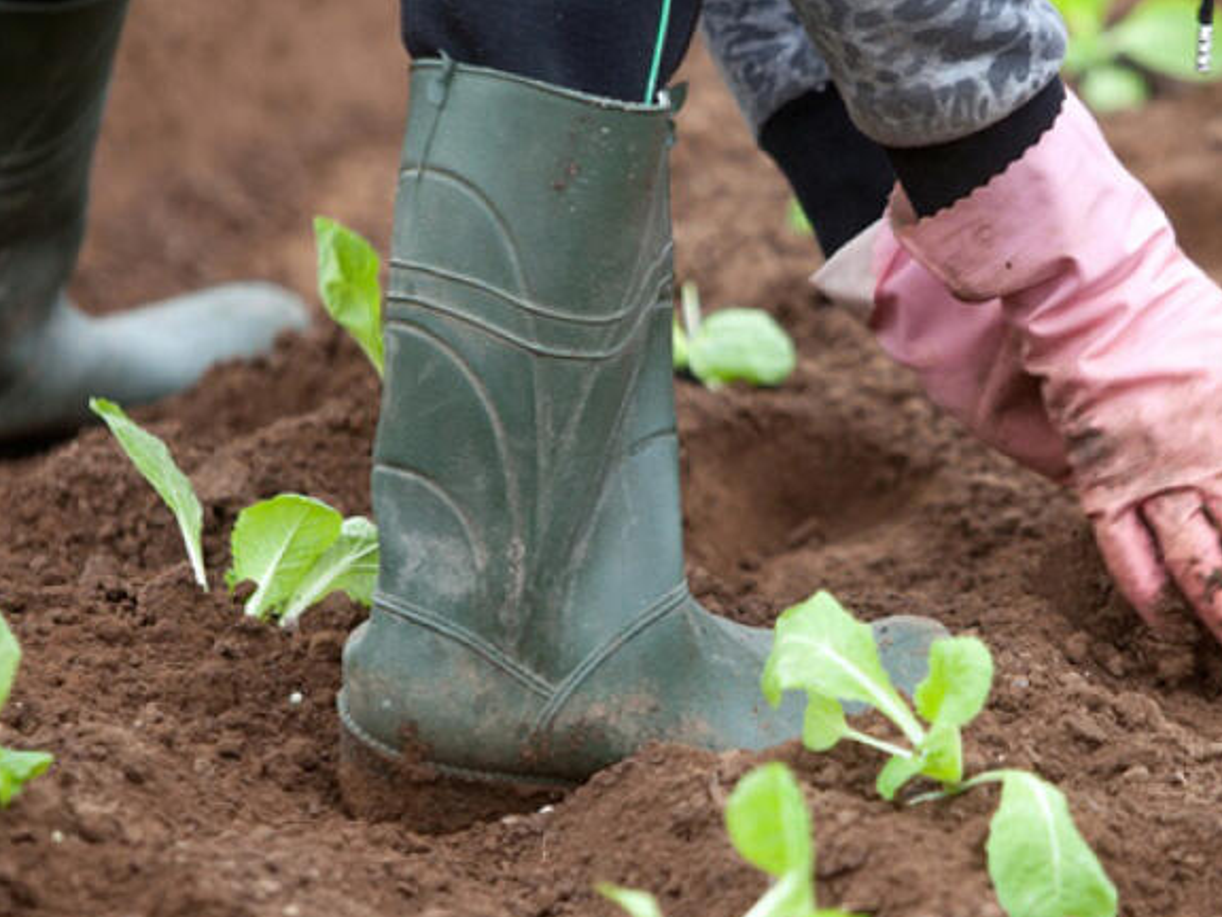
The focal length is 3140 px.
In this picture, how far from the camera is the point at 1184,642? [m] 1.494 metres
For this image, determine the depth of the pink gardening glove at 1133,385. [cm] 145.3 centimetres
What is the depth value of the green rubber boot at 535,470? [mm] 1356 millimetres
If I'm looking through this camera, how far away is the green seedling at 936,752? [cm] 130.8 centimetres
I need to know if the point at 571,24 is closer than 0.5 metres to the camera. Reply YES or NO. NO
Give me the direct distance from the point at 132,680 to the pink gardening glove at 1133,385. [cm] 47.9 centimetres
